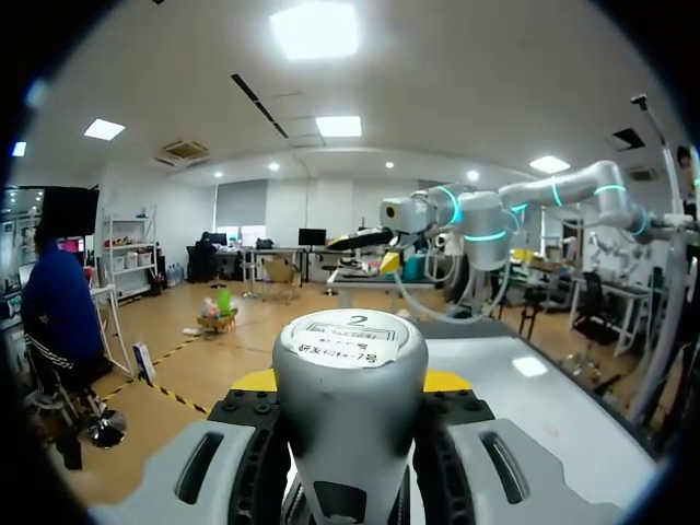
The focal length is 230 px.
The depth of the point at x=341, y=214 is five hundred two centimetres.
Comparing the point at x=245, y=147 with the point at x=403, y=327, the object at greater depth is the point at x=245, y=147.
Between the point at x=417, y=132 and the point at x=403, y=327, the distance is three hundred sixty-two centimetres.
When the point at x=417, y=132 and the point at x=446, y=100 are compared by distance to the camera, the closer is the point at x=446, y=100.
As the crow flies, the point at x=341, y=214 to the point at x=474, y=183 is three hundred seventeen centimetres.
